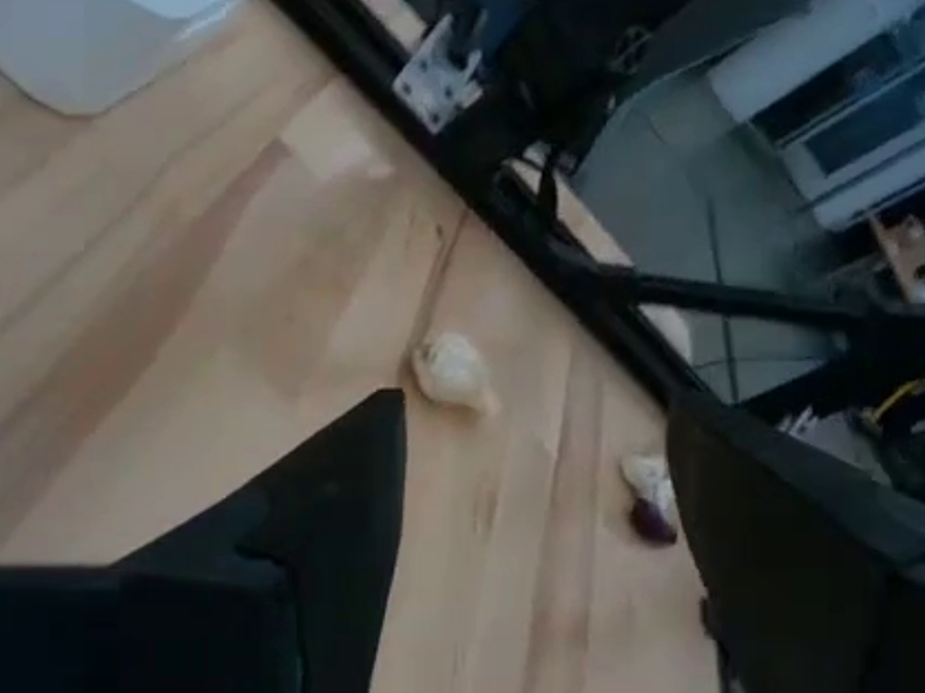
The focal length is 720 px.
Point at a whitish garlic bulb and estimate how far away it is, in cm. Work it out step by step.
Location: (445, 361)
Edge pixels: (438, 335), (463, 406)
Size in the image = √((463 − 438)² + (406 − 335)²) = 75 px
Actual size ≈ 4.5 cm
Distance from the camera = focal length × actual size / size in the image = 720 × 4.5 / 75 = 43.2 cm
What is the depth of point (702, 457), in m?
0.092
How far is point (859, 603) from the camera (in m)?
0.062
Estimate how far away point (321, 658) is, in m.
0.068
